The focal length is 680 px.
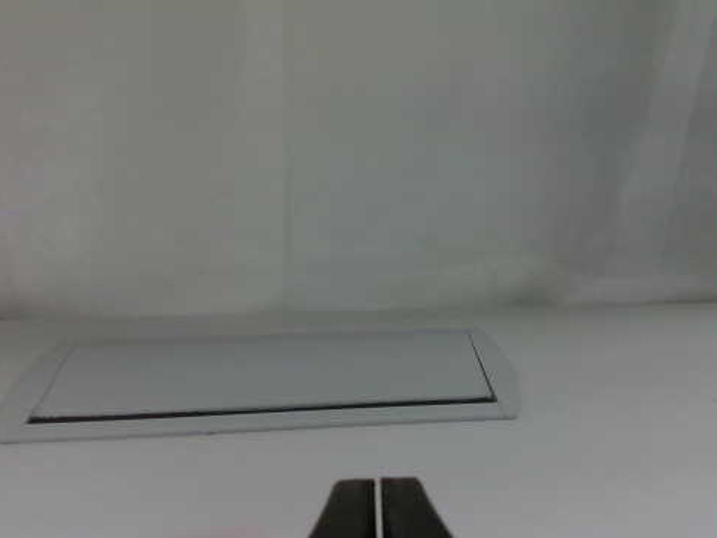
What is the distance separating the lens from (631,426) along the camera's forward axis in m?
0.440

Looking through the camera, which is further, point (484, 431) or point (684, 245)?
point (684, 245)

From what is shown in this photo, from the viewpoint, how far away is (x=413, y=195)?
548mm

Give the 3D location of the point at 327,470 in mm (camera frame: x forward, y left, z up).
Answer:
(403, 18, -119)

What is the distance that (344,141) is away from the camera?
0.522 meters

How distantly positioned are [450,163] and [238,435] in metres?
0.263

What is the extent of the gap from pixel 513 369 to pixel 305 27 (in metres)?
0.290

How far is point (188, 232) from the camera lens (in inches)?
21.75

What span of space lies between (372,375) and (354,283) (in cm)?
11.1

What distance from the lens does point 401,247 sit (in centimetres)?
56.9

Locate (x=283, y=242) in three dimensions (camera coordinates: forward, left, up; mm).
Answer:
(560, 62, 21)

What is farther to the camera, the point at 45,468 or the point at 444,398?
the point at 444,398

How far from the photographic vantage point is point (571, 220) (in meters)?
0.566

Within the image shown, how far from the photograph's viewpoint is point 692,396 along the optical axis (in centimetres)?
46.8

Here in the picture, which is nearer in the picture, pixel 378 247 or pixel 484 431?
pixel 484 431

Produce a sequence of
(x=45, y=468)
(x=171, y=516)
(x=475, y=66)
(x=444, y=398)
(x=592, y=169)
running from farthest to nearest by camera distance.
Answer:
(x=592, y=169), (x=475, y=66), (x=444, y=398), (x=45, y=468), (x=171, y=516)

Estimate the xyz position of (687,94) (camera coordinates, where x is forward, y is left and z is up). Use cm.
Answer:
(52.1, -25.9, 13.7)

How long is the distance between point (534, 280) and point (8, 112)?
0.433 metres

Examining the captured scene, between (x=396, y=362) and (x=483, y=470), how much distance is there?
12.6 cm

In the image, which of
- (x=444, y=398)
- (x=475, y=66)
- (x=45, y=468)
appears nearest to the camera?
(x=45, y=468)

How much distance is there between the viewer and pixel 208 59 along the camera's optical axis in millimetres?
490

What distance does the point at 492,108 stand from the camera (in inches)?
20.45

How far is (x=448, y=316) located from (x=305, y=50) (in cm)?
24.6
